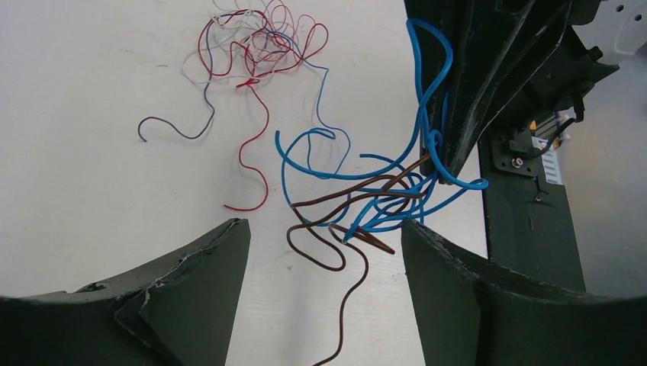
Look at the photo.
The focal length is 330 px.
Depth comparison between the spot at pixel x=436, y=290 and the spot at pixel x=474, y=341: which is farther?
1) the spot at pixel x=436, y=290
2) the spot at pixel x=474, y=341
Answer:
1
Out of the spot at pixel x=623, y=117 and the spot at pixel x=539, y=101, which is closer in?
1) the spot at pixel x=539, y=101
2) the spot at pixel x=623, y=117
Answer:
1
Which one is closer to the lens, the spot at pixel x=428, y=293 or the spot at pixel x=383, y=43, in this image?
1) the spot at pixel x=383, y=43
2) the spot at pixel x=428, y=293
Answer:
2
